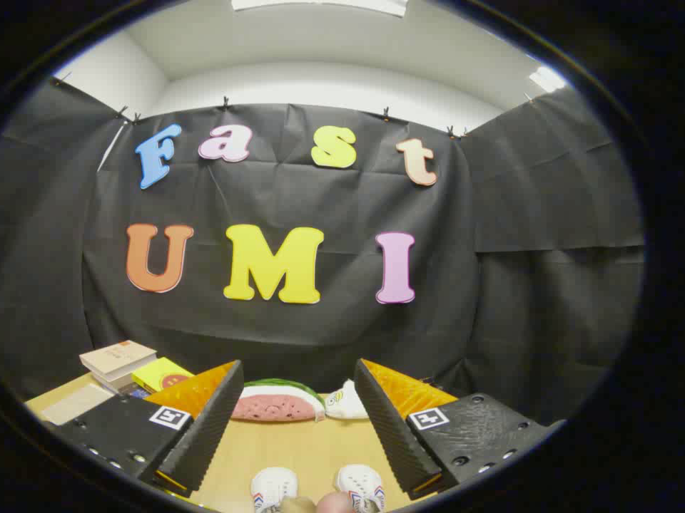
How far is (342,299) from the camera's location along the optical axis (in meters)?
0.841

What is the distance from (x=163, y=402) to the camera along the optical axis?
60mm

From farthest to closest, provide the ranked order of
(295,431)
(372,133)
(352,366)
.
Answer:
(372,133) → (352,366) → (295,431)

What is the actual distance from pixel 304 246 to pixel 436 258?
0.551 m

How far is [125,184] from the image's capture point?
26.01 inches

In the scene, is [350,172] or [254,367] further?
[350,172]

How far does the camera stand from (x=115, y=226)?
63.2cm

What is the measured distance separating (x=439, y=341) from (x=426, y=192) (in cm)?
74.9

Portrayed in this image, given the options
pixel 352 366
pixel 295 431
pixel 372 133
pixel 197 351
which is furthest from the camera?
pixel 372 133

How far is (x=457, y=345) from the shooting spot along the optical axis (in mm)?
879

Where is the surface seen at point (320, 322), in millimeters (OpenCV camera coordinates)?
(-75, 278, 813)

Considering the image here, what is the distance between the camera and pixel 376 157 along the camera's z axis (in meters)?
0.936

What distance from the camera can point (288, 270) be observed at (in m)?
0.815

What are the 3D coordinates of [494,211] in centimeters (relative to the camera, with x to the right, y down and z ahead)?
(69.6, -22.9, 85.1)

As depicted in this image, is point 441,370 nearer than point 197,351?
No

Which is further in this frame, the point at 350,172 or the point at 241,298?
the point at 350,172

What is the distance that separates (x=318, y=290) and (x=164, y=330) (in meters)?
0.656

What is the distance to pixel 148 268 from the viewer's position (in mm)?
678

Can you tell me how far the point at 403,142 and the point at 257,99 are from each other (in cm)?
78.2

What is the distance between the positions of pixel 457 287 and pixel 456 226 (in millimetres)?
302

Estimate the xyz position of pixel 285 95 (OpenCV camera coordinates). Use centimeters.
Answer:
(-24.8, -97.2, 88.4)

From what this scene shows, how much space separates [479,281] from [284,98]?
1.389 meters

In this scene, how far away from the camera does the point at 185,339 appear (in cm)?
67.5
